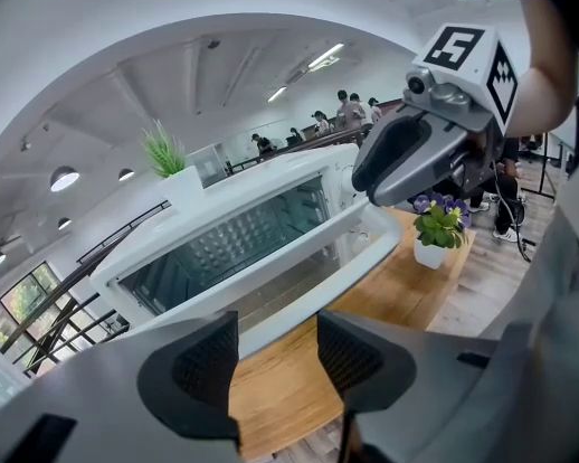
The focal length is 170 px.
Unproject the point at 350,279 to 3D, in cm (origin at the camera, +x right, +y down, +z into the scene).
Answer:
(4.3, 3.4, 11.4)

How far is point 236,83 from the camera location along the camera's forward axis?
11.672ft

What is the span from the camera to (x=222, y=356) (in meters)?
0.067

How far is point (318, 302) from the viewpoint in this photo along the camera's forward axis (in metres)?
0.106

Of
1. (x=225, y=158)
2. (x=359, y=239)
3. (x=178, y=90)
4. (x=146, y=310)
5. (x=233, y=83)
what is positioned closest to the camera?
(x=146, y=310)

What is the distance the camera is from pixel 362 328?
0.202 feet

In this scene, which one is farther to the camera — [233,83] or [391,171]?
[233,83]

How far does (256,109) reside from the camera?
4.856m

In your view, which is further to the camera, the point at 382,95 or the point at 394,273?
the point at 382,95

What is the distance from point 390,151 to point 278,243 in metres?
0.396

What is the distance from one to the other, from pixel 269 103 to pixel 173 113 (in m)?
3.159

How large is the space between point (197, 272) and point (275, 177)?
1.251 feet

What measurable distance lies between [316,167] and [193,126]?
229.03 inches

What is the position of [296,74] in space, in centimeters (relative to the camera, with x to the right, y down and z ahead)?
(29.4, -474.1, 399.2)

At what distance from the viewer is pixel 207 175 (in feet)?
16.122

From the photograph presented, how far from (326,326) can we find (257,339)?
47mm

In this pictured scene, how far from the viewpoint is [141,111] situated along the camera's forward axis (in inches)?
104.98

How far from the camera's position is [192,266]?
1.373 feet

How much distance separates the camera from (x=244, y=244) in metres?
0.470

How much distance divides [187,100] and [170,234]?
5.588m

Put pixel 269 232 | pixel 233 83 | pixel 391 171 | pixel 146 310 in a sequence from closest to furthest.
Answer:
pixel 391 171, pixel 146 310, pixel 269 232, pixel 233 83

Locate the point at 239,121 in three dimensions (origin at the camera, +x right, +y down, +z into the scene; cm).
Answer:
(-157.3, -359.4, 475.6)

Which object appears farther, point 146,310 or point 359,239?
point 359,239
